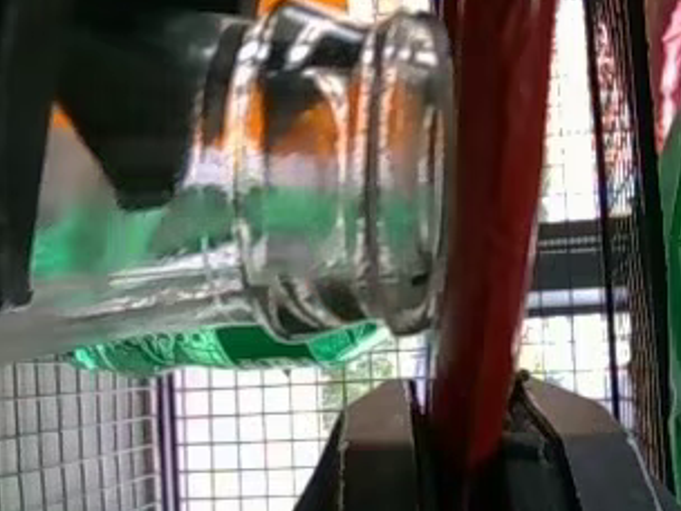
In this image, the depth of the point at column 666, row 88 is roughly 7 in.
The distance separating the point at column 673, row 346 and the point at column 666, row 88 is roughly 2 in.
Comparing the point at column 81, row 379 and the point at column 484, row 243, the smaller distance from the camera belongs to the point at column 484, row 243.
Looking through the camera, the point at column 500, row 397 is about 3 in away.
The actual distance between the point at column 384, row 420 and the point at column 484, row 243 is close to 1 in.
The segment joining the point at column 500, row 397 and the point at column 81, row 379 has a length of 12 in.
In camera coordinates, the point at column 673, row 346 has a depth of 6 in.
